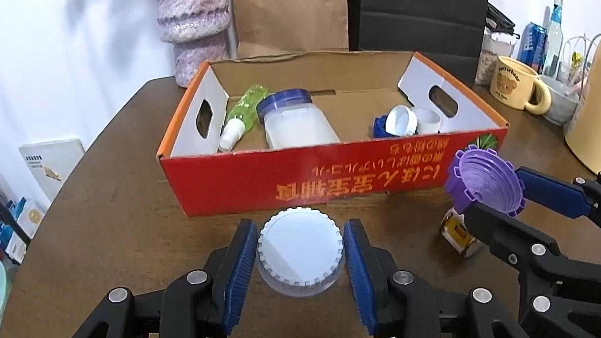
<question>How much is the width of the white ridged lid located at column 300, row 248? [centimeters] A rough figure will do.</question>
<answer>Approximately 4 centimetres</answer>
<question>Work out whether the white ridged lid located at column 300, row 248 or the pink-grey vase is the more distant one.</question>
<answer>The pink-grey vase</answer>
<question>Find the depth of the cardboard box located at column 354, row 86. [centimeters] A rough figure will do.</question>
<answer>Approximately 41 centimetres</answer>
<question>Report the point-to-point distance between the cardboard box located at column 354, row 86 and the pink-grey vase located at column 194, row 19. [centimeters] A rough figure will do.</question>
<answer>Approximately 27 centimetres</answer>
